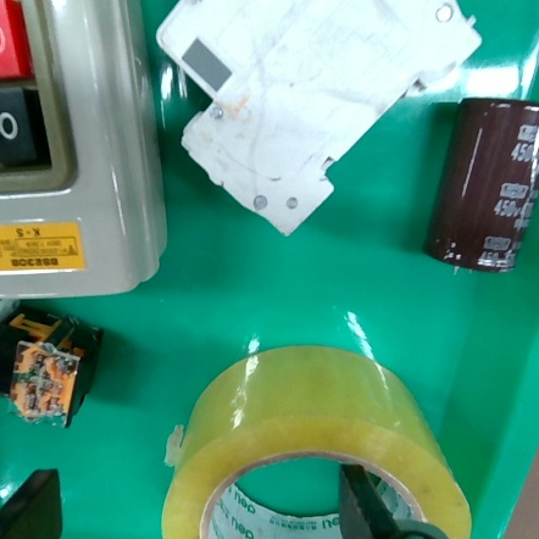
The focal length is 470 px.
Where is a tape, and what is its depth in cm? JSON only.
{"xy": [303, 401], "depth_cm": 16.0}
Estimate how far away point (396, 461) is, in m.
0.15
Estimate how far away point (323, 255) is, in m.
0.18
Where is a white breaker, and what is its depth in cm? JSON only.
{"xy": [299, 76], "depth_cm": 12.8}
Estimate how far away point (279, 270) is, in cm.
18.4
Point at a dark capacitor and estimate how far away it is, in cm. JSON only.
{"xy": [503, 140], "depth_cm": 13.8}
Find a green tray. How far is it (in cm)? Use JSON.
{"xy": [481, 344], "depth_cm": 18.1}
